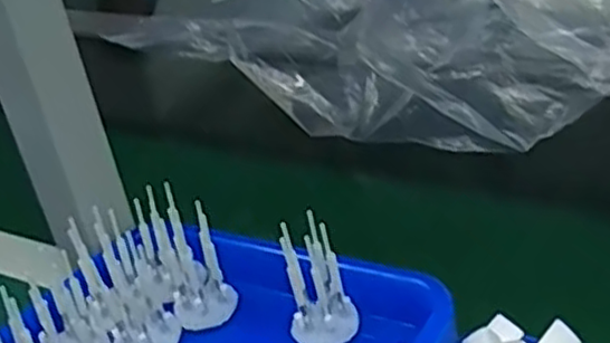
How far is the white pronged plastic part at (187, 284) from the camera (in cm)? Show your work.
Endpoints: (167, 181), (208, 329)
Actual span ≈ 9.6 cm
Apparent span = √((208 − 167)² + (329 − 181)²) = 154 px
Focal length ≈ 760 px
Depth = focal length × actual span / apparent span = 760 × 9.6 / 154 = 47.4 cm
